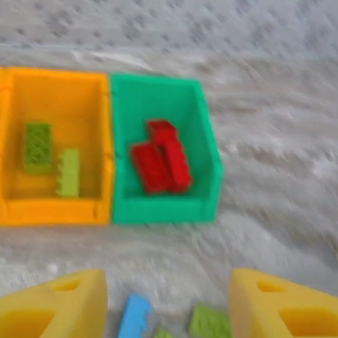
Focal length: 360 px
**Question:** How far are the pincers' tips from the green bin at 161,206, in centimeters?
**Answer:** About 31.4 cm straight-line.

